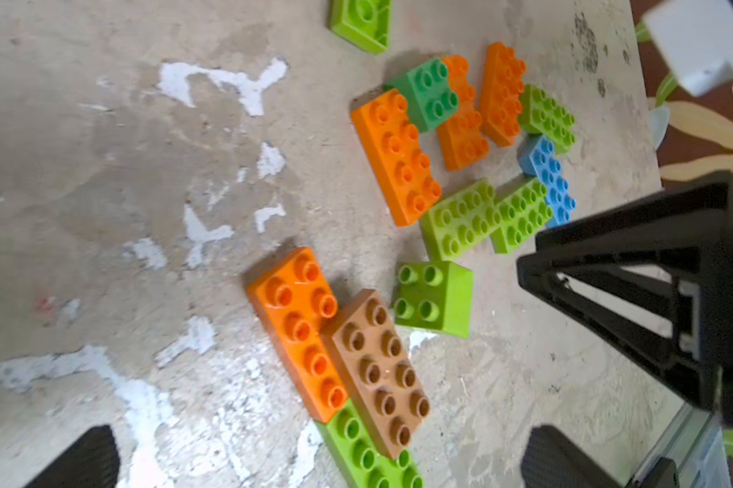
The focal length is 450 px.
Query: Could you estimate how far the long orange brick @ (289, 294) is from the camera in centimeters?
Result: 18 centimetres
